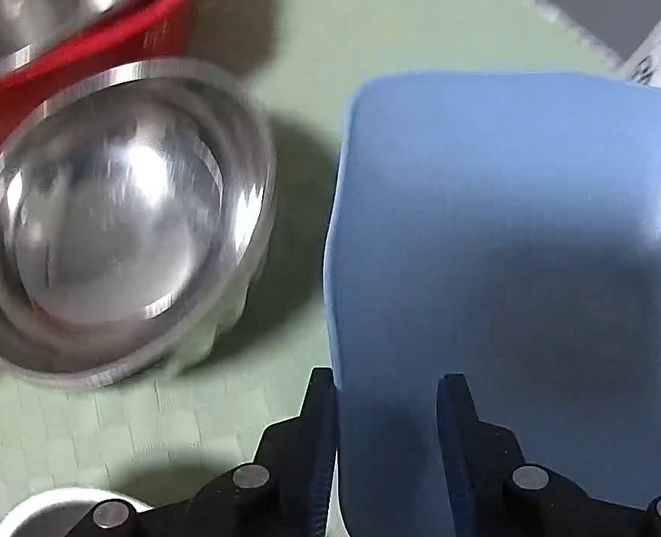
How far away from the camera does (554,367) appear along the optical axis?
0.599 feet

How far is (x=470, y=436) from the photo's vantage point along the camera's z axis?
0.086 meters

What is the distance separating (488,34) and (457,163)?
0.167 metres

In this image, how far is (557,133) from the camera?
0.183 meters

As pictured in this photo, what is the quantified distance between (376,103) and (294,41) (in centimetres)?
14.6

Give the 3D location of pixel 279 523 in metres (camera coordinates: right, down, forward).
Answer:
(-0.009, 0.042, 0.069)

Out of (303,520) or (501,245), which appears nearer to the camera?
(303,520)

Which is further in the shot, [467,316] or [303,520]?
[467,316]

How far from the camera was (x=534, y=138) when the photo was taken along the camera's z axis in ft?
0.607

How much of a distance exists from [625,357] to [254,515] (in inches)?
7.18

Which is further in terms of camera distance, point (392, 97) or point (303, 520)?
point (392, 97)

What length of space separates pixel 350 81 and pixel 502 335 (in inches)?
6.71

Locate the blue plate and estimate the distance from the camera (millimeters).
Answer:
(569, 281), 199 millimeters

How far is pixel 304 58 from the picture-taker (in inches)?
10.81

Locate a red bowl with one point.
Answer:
(110,45)

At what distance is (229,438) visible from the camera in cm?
18.1

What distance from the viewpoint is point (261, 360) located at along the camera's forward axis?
19.6 centimetres

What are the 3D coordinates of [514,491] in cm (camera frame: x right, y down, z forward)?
(2.9, 3.7, 6.8)

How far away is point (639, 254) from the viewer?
7.75 inches
